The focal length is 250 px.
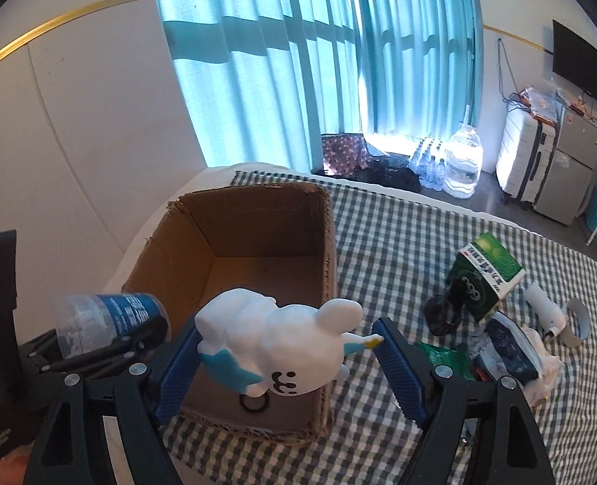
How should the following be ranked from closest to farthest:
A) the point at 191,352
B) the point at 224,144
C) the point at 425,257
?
the point at 191,352 < the point at 425,257 < the point at 224,144

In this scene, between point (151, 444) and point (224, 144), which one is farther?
point (224, 144)

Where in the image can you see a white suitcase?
[523,160]

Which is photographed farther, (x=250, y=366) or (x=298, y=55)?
(x=298, y=55)

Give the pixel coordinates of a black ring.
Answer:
(255,404)

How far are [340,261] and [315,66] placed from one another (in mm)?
1239

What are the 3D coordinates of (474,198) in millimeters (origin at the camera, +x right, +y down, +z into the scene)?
(1135, -290, 1331)

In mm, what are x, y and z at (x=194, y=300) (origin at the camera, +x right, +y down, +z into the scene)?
(-164, 90, 368)

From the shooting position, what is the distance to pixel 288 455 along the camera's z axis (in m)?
0.215

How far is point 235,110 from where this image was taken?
2.546ft

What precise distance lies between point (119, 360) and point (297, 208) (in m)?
0.263

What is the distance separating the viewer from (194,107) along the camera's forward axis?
0.644m

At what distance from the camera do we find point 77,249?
14.85 inches

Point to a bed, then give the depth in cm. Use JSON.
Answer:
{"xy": [435, 238], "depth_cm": 39.2}

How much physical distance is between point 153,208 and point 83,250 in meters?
0.204

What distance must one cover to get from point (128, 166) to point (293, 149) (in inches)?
31.10

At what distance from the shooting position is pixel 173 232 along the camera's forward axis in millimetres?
327

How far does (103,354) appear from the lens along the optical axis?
4.40 inches

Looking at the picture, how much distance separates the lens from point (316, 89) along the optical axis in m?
1.198

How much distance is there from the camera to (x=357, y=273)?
1.244 feet

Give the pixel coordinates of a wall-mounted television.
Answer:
(584,72)
